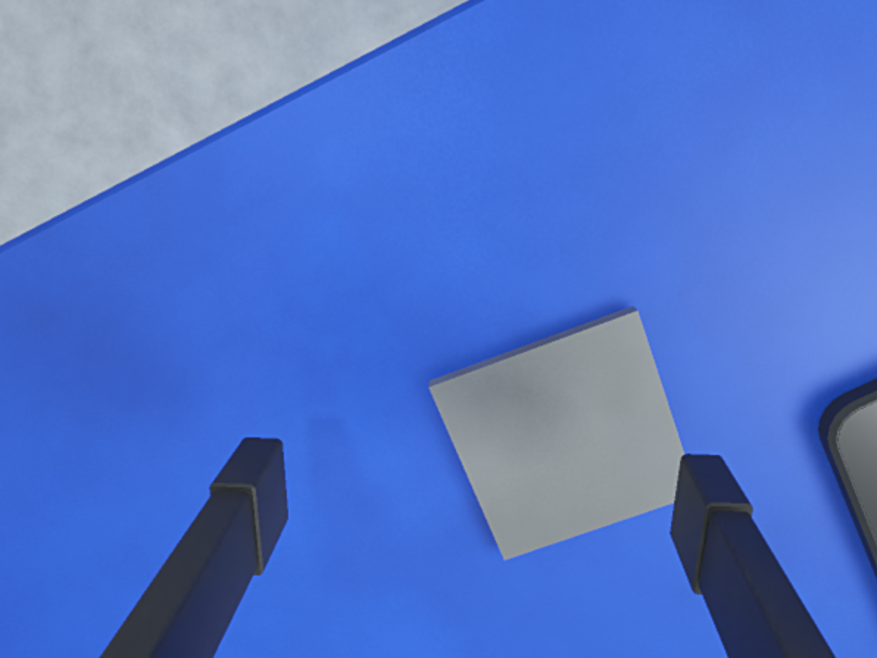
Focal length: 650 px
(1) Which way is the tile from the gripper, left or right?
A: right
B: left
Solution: A
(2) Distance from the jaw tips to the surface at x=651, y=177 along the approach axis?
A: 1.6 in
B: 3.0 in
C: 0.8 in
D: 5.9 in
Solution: A
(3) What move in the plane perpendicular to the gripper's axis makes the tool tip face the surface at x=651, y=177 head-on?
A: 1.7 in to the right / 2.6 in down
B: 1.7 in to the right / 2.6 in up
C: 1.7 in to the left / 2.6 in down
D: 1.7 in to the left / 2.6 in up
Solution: B
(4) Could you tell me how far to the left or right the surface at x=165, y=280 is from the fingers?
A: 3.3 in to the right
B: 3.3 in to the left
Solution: B
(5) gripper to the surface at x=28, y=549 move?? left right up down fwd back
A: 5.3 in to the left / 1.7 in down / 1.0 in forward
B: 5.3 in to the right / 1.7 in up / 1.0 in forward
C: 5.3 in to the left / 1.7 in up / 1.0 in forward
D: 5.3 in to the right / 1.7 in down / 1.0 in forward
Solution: A
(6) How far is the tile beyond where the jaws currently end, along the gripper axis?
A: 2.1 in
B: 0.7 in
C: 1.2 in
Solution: C
